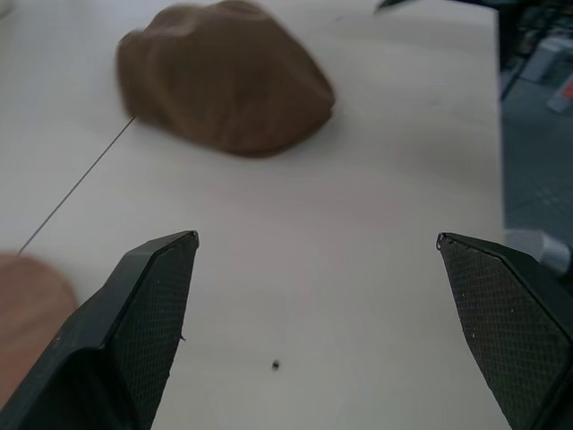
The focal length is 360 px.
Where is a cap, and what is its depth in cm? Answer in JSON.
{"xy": [225, 75], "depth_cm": 34.8}
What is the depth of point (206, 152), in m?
0.361
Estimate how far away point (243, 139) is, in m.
0.345
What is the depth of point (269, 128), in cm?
34.8
